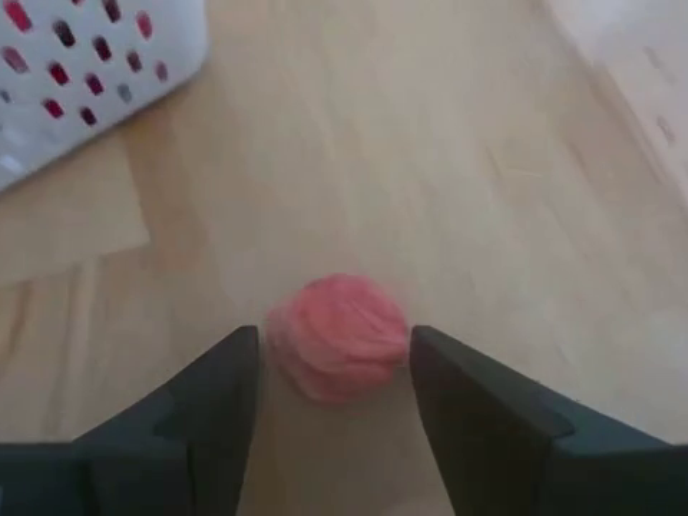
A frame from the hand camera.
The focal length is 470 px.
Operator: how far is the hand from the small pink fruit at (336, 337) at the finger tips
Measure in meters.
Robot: 0.002
